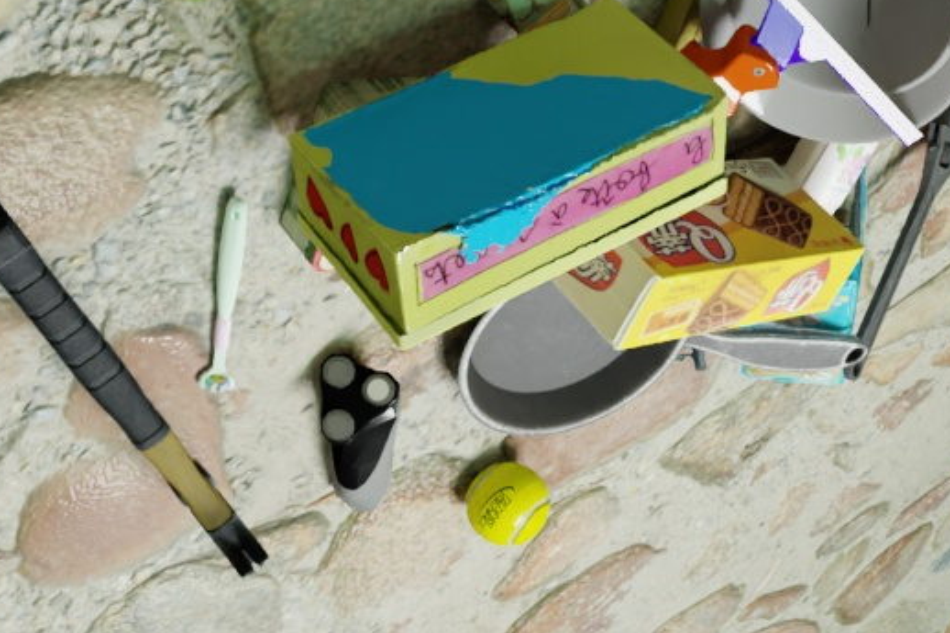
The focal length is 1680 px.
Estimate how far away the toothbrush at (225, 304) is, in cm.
100.6
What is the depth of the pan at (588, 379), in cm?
127.4
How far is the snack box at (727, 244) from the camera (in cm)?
114.1
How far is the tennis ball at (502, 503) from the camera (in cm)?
132.8
